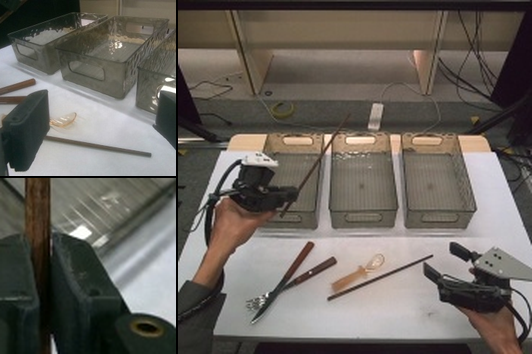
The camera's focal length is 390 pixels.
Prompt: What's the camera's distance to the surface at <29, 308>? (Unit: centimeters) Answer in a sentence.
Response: From where the picture was taken, the surface at <29, 308> is about 7.1 centimeters away.

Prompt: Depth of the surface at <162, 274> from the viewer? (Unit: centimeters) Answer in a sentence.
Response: The estimated depth of the surface at <162, 274> from the camera is 30.9 centimeters.

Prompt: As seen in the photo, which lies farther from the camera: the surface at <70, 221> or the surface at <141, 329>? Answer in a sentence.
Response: Looking at the surface at <70, 221> and the surface at <141, 329>, the one further back is the surface at <70, 221>.

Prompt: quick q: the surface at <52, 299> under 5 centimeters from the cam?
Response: No

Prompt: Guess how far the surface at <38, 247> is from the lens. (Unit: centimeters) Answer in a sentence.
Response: The surface at <38, 247> has a depth from the camera of 9.0 centimeters.

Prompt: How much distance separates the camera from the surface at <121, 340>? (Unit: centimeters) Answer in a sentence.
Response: The photo places the surface at <121, 340> at a depth of 6.9 centimeters.

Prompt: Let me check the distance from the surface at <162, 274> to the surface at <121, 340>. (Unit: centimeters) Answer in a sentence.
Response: The surface at <162, 274> and the surface at <121, 340> sit about 24.5 centimeters from each other.

